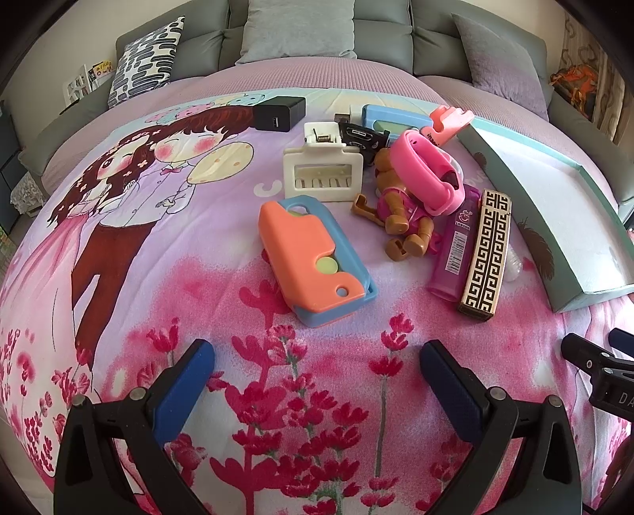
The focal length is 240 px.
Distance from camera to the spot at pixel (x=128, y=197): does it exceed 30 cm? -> No.
